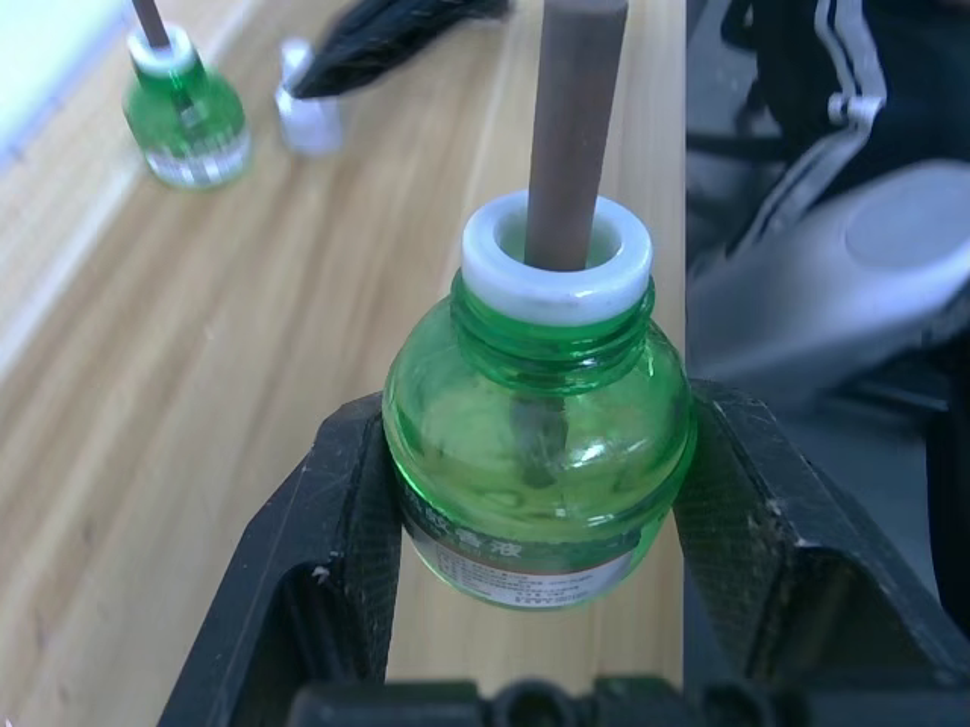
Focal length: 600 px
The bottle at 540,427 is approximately 3.9 cm in width.
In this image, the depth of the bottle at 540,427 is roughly 6.9 cm.
